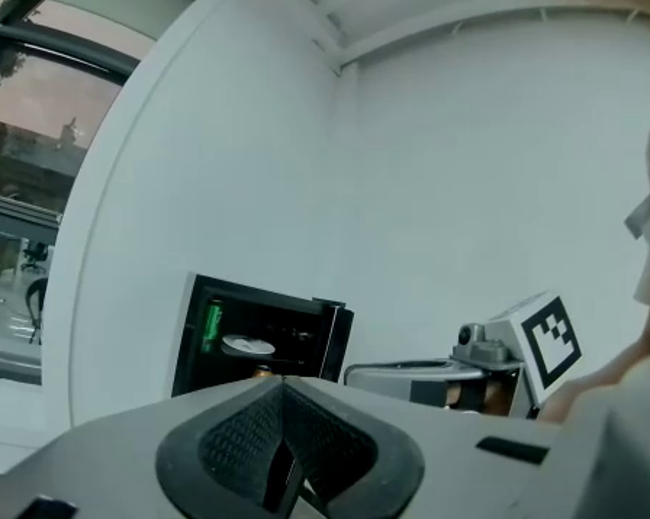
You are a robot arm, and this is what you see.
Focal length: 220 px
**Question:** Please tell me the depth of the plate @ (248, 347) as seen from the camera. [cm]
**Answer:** 51.6 cm

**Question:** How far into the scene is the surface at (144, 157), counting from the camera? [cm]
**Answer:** 50.4 cm

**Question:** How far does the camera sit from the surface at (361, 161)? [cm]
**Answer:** 111.4 cm

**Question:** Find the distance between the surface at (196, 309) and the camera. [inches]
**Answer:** 14.5 in

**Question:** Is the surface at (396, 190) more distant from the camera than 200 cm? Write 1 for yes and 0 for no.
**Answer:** 0

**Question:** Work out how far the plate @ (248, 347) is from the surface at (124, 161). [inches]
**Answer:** 26.4 in

